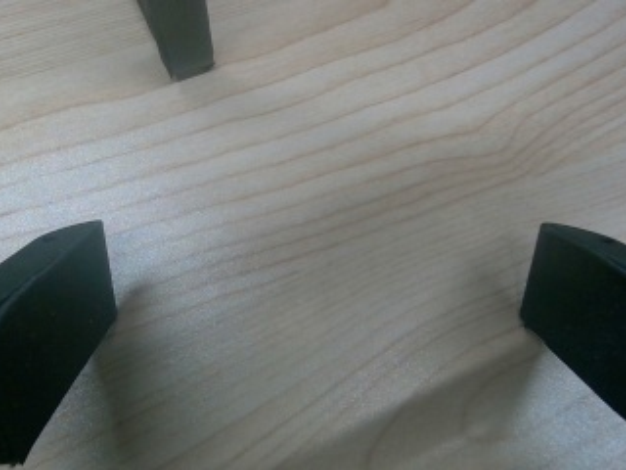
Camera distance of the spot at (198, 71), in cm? 13.8 cm.
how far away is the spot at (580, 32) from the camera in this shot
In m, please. The spot at (580, 32) sits about 0.160 m away.
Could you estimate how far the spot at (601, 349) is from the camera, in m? Roughly 0.076 m.
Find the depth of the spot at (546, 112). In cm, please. Looks like 14.2 cm.
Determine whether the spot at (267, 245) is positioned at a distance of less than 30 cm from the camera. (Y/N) Y
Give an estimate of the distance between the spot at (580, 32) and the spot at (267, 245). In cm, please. I'd say 14.0 cm.
